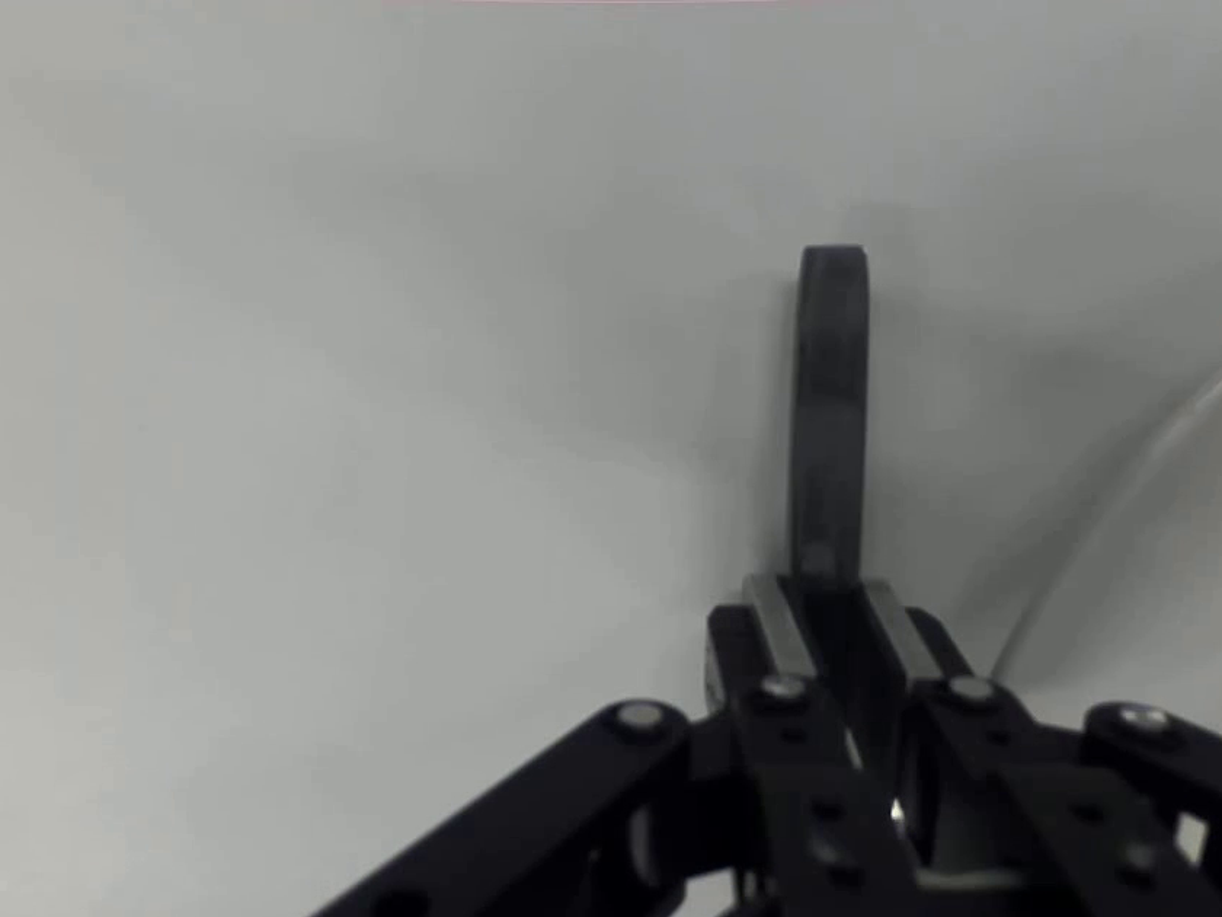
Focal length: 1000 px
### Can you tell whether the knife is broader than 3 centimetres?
no

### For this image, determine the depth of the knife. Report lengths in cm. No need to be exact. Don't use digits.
sixteen centimetres

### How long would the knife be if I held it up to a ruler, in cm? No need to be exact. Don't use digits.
five centimetres

